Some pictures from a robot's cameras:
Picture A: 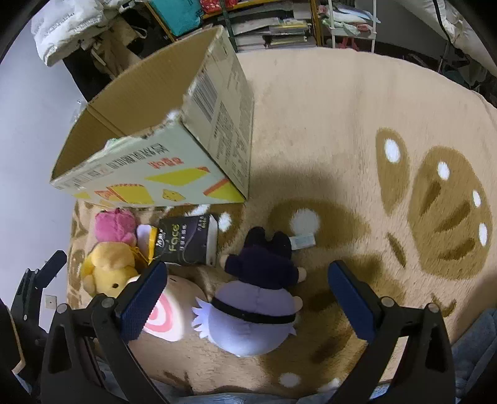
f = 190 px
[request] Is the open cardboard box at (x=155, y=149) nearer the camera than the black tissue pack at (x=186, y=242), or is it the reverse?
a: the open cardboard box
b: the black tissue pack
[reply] a
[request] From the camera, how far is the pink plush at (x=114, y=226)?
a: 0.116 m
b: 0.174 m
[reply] b
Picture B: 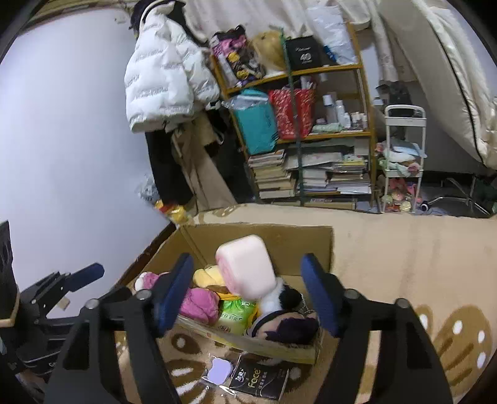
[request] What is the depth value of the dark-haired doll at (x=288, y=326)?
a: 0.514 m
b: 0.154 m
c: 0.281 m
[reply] b
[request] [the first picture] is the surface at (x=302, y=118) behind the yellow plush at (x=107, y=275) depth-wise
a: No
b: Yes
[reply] b
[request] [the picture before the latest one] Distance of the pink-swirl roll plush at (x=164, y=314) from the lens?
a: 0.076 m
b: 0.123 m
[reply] b
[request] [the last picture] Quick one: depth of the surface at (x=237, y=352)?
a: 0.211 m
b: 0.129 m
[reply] a
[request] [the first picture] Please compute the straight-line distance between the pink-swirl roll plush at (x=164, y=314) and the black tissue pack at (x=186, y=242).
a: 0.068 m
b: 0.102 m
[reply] a
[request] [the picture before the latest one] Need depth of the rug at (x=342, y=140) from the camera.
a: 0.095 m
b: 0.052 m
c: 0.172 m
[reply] c
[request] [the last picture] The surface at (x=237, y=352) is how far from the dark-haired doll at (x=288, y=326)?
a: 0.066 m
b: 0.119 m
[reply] b
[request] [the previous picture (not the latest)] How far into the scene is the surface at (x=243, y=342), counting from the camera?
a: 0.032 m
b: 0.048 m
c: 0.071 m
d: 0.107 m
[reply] d
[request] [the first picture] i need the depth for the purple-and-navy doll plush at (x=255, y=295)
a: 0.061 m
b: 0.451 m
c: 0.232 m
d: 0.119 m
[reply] d
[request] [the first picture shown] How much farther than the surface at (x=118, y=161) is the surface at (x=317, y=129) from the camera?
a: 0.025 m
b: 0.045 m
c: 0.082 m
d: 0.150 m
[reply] c
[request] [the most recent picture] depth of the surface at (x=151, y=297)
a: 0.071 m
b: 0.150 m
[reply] a
